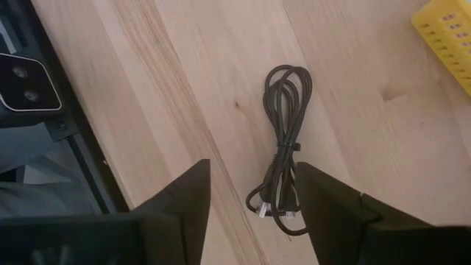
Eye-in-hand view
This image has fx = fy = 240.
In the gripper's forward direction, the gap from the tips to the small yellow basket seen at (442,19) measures 3.4 inches.
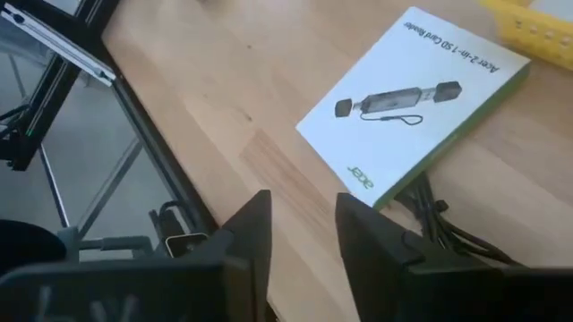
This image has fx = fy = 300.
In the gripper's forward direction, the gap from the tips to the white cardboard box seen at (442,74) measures 3.4 inches.
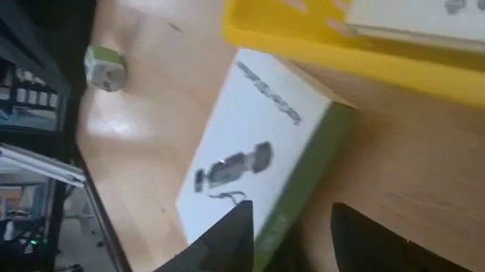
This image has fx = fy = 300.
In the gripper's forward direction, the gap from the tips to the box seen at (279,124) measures 1.0 inches.
